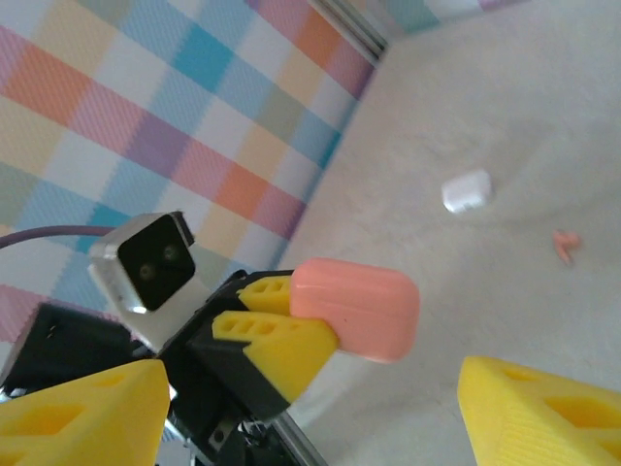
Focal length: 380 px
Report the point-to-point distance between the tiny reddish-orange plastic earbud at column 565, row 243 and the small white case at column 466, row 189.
about 130 mm

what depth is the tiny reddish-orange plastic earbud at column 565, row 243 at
about 368 mm

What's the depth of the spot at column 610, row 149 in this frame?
about 378 mm

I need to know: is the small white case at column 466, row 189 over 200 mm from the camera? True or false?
true

